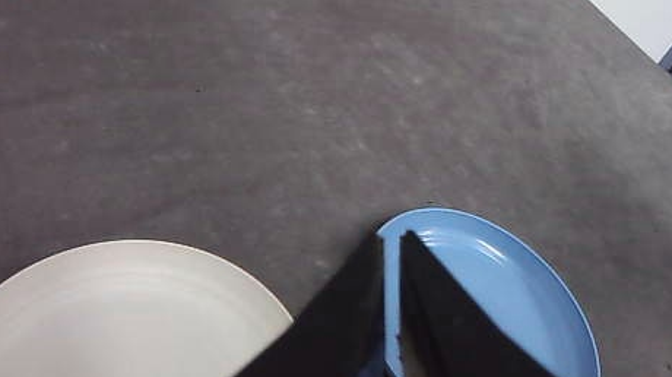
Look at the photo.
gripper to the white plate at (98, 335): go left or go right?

Left, that's it.

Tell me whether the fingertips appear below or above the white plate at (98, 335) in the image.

The fingertips appear above the white plate at (98, 335) in the image.

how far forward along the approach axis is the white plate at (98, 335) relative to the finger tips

21.4 centimetres from the fingertips.

